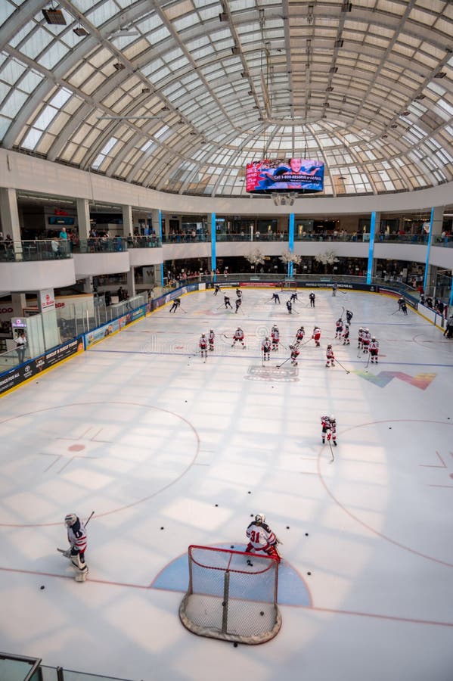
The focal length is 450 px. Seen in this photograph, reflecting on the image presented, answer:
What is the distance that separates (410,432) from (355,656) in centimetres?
789

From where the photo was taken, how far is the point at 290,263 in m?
47.8

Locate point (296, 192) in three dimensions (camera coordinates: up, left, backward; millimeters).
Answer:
(9434, -4440, -28516)

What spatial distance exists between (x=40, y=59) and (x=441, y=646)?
22132 millimetres

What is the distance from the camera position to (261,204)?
48750 millimetres

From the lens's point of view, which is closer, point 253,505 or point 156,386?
point 253,505

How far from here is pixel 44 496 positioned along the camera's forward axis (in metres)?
9.78

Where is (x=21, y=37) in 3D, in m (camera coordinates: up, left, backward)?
(11.14, 7.54, -16.44)

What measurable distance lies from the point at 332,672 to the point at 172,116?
3278 cm

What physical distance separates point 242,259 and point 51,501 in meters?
47.3

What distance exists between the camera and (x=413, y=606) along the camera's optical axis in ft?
22.5

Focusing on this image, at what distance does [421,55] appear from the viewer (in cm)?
2125

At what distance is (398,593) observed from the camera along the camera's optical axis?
7.12m

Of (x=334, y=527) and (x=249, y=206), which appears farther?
(x=249, y=206)

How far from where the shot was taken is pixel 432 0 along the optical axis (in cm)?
1678

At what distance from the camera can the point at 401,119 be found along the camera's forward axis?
3167cm

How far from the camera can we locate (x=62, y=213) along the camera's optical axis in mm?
37469

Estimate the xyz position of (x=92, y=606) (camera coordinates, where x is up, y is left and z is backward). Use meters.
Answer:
(-4.11, 2.07, -6.90)

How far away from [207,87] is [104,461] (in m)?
25.3

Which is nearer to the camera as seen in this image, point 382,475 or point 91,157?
point 382,475

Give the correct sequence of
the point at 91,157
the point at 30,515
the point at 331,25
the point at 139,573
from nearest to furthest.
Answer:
the point at 139,573, the point at 30,515, the point at 331,25, the point at 91,157

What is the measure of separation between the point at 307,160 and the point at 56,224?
2171cm

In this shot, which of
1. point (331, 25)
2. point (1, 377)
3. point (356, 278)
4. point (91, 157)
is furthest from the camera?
point (356, 278)
